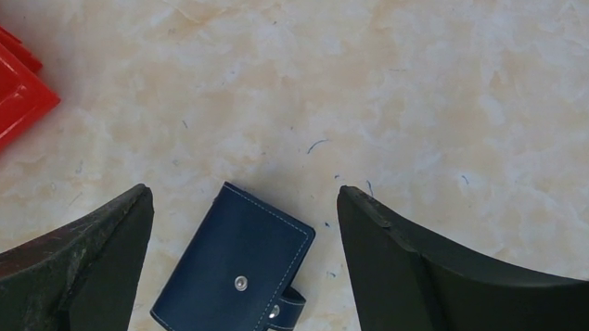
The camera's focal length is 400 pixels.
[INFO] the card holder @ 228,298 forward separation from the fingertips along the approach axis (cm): 0.6
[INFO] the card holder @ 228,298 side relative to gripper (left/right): left
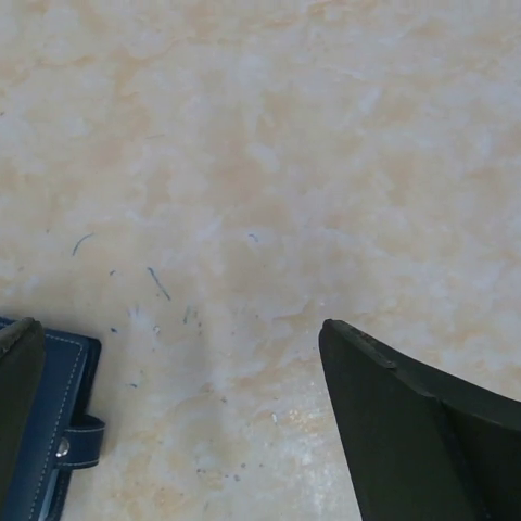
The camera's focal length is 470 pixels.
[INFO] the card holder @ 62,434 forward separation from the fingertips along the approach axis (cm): 0.6
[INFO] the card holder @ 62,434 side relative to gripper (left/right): left
